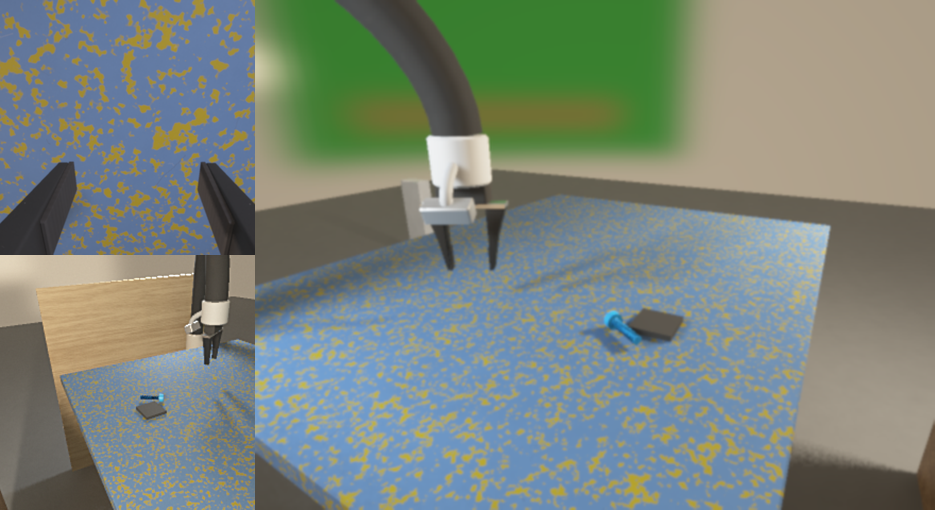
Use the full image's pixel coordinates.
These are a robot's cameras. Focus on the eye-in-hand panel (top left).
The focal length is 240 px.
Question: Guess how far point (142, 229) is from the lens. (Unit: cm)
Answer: 19.7 cm

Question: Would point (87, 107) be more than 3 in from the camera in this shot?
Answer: yes

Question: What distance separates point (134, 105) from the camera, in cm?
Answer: 15.5 cm

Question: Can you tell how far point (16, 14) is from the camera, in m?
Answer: 0.136 m

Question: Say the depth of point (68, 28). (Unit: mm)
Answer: 138 mm

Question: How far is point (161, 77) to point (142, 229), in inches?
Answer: 5.0 in

